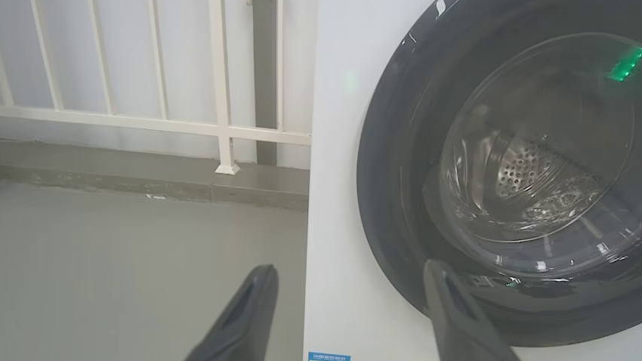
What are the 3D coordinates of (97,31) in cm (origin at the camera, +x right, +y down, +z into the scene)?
(-61.6, -41.1, 109.7)

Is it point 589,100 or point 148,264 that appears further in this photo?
point 148,264

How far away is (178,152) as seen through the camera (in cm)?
132.6

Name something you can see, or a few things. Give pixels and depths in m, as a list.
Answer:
- white railing (105, 116): 1.198 m

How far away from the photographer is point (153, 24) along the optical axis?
1.087m

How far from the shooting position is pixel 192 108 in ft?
3.921

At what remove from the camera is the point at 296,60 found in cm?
106.2

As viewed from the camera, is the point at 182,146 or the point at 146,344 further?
the point at 182,146

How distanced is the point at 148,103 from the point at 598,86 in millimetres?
1169

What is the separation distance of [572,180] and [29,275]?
1.097 m

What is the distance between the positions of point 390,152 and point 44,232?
106.5cm

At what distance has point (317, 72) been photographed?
39.0cm

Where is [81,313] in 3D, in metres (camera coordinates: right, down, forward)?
(-0.487, 0.271, 0.778)

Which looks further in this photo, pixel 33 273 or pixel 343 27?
pixel 33 273

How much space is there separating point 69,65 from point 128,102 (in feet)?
0.612

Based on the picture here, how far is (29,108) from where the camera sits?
119.7cm

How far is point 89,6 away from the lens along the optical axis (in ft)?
3.522

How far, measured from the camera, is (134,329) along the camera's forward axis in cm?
74.2
